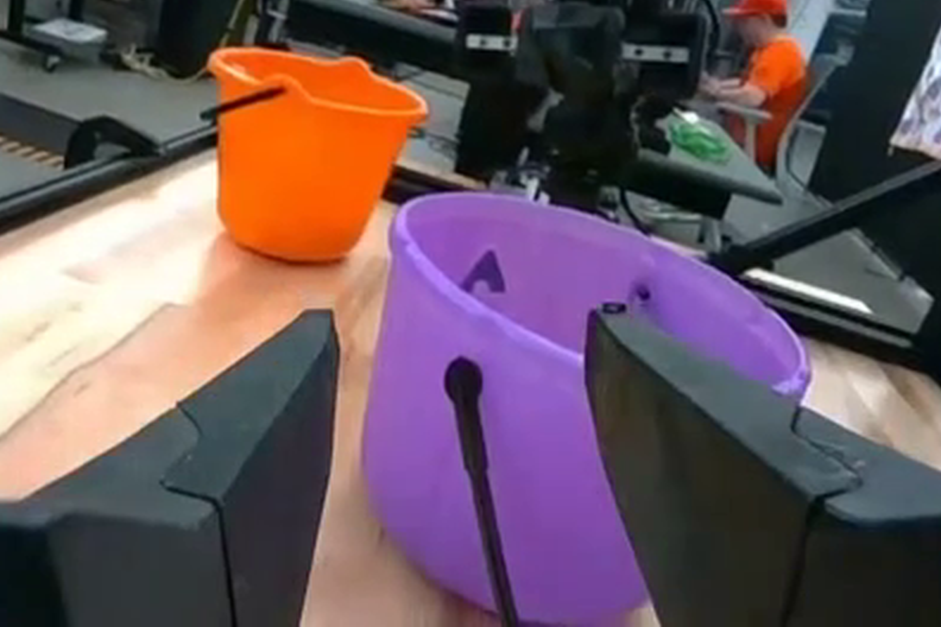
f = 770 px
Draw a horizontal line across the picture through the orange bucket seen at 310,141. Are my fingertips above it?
no

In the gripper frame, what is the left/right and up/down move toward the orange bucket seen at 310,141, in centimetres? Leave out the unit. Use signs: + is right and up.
-6.8, -8.2

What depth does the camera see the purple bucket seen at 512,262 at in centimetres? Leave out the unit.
40.9

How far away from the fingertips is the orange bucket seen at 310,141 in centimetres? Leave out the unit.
42.4

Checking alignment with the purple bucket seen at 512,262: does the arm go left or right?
right

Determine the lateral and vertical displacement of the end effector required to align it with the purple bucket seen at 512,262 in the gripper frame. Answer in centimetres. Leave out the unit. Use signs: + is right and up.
5.1, -11.2

